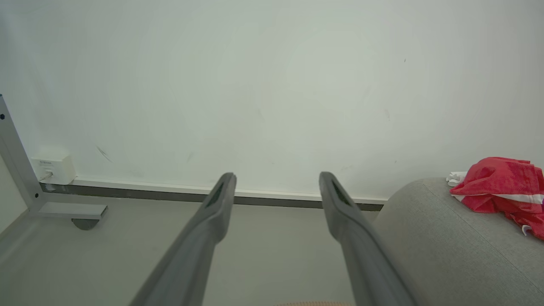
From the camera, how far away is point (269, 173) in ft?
2.519

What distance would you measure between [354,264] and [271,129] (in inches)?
24.75

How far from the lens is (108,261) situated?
543mm

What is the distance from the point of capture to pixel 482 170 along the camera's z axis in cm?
43.9

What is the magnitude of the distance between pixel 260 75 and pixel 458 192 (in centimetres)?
57.2

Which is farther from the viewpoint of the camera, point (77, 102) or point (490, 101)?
point (490, 101)

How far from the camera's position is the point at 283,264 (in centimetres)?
64.1

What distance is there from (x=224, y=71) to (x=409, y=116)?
0.637 m

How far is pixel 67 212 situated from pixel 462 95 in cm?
130.1

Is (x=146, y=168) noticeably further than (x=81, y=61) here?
Yes

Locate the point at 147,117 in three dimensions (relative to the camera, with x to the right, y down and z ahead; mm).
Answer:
(-371, -132, 608)

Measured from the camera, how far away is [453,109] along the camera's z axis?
2.376ft

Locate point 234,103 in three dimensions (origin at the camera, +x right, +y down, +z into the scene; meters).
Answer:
(-0.114, -0.174, 0.621)

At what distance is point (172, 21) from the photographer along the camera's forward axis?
498 mm

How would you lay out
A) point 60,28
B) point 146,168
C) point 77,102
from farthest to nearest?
1. point 146,168
2. point 77,102
3. point 60,28

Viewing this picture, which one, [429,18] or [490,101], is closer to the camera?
[429,18]

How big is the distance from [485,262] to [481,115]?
0.657 m

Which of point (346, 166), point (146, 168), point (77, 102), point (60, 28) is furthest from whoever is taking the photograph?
point (346, 166)

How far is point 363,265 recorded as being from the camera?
0.062 m

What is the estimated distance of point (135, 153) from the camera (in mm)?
660

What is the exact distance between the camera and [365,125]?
28.10 inches

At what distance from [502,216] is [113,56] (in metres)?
0.992

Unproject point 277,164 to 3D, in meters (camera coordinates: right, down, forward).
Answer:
(0.019, 0.011, 0.754)
